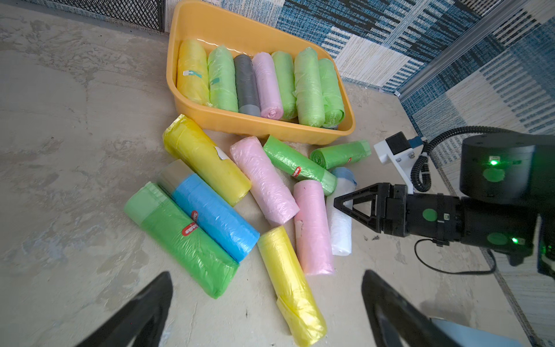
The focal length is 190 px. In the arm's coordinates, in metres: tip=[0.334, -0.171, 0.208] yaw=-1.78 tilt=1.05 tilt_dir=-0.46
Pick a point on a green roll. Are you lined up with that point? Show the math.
Green roll: at (297, 169)
Going straight down, the gripper lands at: (215, 284)
Gap right in the image ≈ 0.116 m
Gap up in the image ≈ 0.161 m
Image right, in the arm's axes = (cos(yaw), sin(yaw)) = (cos(-1.78), sin(-1.78)) = (-0.208, -0.978)
Image up, in the arm's axes = (-sin(yaw), cos(yaw)) = (0.978, -0.208)
Move = gap right · image right + gap up · image up = 0.116 · (-0.208, -0.978) + 0.161 · (0.978, -0.208) = (0.133, -0.147) m
Target = tip + move = (0.334, -0.171) + (0.133, -0.147) = (0.467, -0.318) m
Distance to move = √(0.133² + (-0.147)²) = 0.198 m
Lined up (within 0.02 m)? 0.198 ≥ 0.02, so no
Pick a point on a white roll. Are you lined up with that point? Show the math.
White roll: at (340, 229)
Going straight down, the gripper lands at: (215, 284)
Gap right in the image ≈ 0.195 m
Gap up in the image ≈ 0.075 m
Image right, in the arm's axes = (cos(yaw), sin(yaw)) = (cos(-1.78), sin(-1.78)) = (-0.208, -0.978)
Image up, in the arm's axes = (-sin(yaw), cos(yaw)) = (0.978, -0.208)
Move = gap right · image right + gap up · image up = 0.195 · (-0.208, -0.978) + 0.075 · (0.978, -0.208) = (0.033, -0.206) m
Target = tip + move = (0.334, -0.171) + (0.033, -0.206) = (0.367, -0.377) m
Distance to move = √(0.033² + (-0.206)²) = 0.209 m
Lined up (within 0.02 m)? 0.209 ≥ 0.02, so no
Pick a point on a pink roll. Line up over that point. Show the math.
Pink roll: at (312, 229)
Going straight down, the gripper lands at: (215, 284)
Gap right in the image ≈ 0.134 m
Gap up in the image ≈ 0.067 m
Image right, in the arm's axes = (cos(yaw), sin(yaw)) = (cos(-1.78), sin(-1.78)) = (-0.208, -0.978)
Image up, in the arm's axes = (-sin(yaw), cos(yaw)) = (0.978, -0.208)
Move = gap right · image right + gap up · image up = 0.134 · (-0.208, -0.978) + 0.067 · (0.978, -0.208) = (0.038, -0.145) m
Target = tip + move = (0.334, -0.171) + (0.038, -0.145) = (0.372, -0.316) m
Distance to move = √(0.038² + (-0.145)²) = 0.150 m
Lined up before moving (within 0.02 m)? 0.150 ≥ 0.02, so no
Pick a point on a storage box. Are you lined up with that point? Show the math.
Storage box: at (263, 127)
Going straight down, the gripper lands at: (215, 284)
Gap right in the image ≈ 0.046 m
Gap up in the image ≈ 0.207 m
Image right, in the arm's axes = (cos(yaw), sin(yaw)) = (cos(-1.78), sin(-1.78)) = (-0.208, -0.978)
Image up, in the arm's axes = (-sin(yaw), cos(yaw)) = (0.978, -0.208)
Move = gap right · image right + gap up · image up = 0.046 · (-0.208, -0.978) + 0.207 · (0.978, -0.208) = (0.193, -0.088) m
Target = tip + move = (0.334, -0.171) + (0.193, -0.088) = (0.527, -0.259) m
Distance to move = √(0.193² + (-0.088)²) = 0.212 m
Lined up (within 0.02 m)? 0.212 ≥ 0.02, so no
